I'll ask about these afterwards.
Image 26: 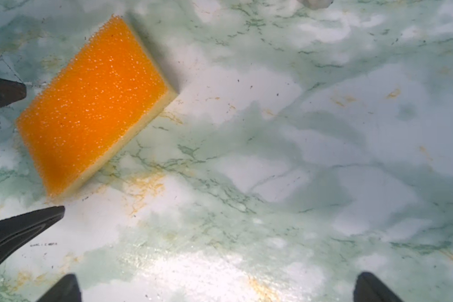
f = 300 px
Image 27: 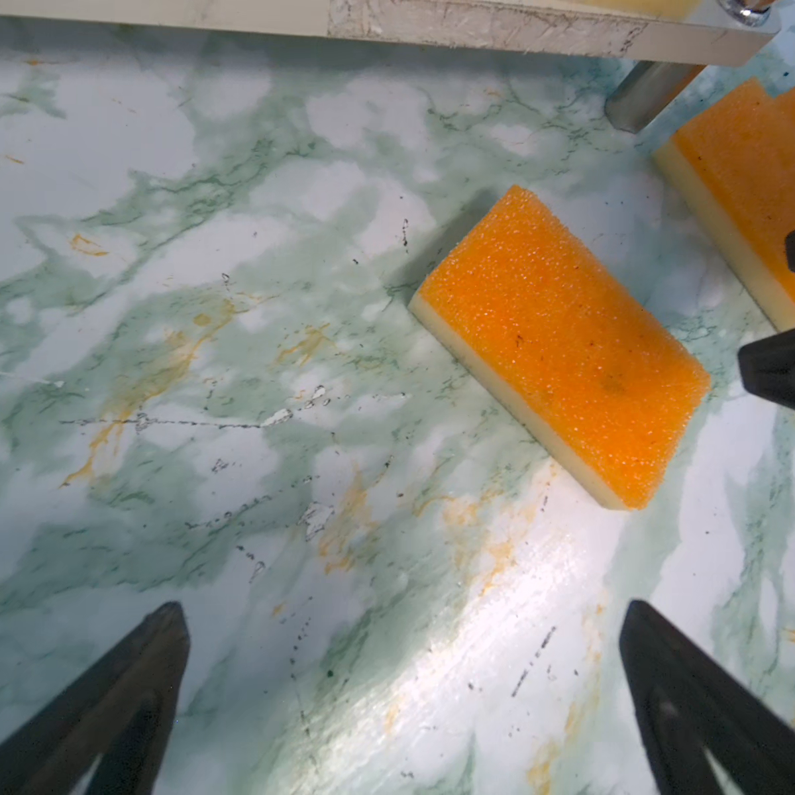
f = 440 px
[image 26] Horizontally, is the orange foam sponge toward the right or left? Left.
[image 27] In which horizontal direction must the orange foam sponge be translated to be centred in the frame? Left.
